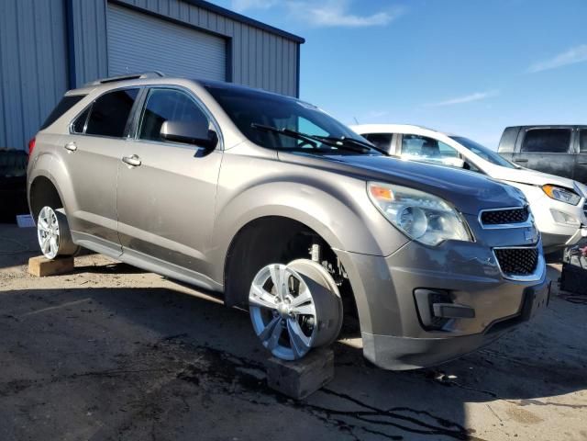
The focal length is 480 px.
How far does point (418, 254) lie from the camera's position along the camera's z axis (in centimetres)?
225

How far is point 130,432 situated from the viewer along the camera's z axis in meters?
2.21

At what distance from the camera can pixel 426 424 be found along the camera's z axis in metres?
2.43

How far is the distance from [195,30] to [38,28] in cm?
420

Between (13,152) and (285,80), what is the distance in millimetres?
9392

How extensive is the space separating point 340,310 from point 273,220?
0.64m

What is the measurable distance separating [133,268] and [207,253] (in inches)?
92.9

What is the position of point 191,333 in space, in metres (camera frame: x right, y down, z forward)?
(-0.73, 0.81, 3.42)

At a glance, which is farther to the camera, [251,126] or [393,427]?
[251,126]

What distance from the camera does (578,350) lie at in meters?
3.61

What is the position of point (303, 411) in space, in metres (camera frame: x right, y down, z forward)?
(0.05, 0.98, 2.48)

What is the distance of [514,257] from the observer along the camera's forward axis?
8.20 ft

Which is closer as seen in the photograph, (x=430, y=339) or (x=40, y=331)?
(x=430, y=339)

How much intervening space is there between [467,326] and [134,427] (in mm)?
1651

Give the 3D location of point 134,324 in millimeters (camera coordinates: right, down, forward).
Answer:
(-1165, 762, 3514)

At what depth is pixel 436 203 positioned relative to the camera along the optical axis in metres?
2.37

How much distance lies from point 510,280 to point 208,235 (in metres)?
1.74

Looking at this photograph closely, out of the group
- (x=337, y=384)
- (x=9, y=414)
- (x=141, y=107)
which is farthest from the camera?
(x=141, y=107)

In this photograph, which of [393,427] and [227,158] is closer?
[393,427]

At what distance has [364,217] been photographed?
7.70 feet

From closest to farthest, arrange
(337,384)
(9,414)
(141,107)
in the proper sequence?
(9,414)
(337,384)
(141,107)

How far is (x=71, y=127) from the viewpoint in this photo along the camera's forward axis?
4.36 m

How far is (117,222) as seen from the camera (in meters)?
3.69
